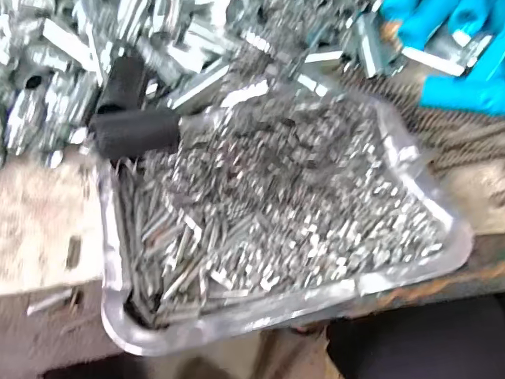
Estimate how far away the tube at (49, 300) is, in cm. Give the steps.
Edge pixels: (26, 312), (72, 291)
Actual size ≈ 3.5 cm
Apparent size = √((72 − 26)² + (312 − 291)²) = 51 px
Focal length ≈ 410 px
Depth = focal length × actual size / apparent size = 410 × 3.5 / 51 = 28.1 cm
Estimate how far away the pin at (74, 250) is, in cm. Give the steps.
Edge pixels: (76, 235), (71, 269)
Actual size ≈ 2.6 cm
Apparent size = √((76 − 71)² + (269 − 235)²) = 34 px
Depth = focal length × actual size / apparent size = 410 × 2.6 / 34 = 31.4 cm
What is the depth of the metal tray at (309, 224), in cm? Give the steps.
Edge pixels: (102, 316), (474, 233)
Actual size ≈ 29.5 cm
Apparent size = √((474 − 102)² + (316 − 233)²) = 381 px
Depth = focal length × actual size / apparent size = 410 × 29.5 / 381 = 31.7 cm
